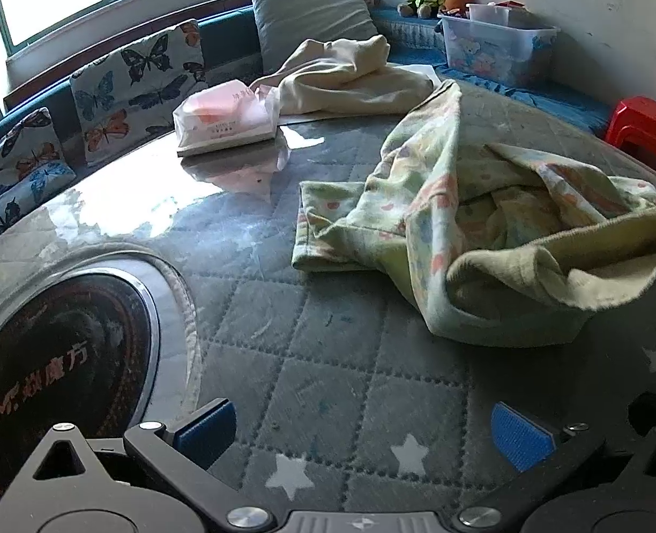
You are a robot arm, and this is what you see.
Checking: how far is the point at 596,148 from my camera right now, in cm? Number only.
36.0
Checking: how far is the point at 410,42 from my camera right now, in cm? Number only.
167.4
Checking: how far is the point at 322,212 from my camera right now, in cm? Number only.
29.0
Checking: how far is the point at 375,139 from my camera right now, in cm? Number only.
40.3
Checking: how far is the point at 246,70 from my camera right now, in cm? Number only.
172.0
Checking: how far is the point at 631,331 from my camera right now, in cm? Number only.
19.3
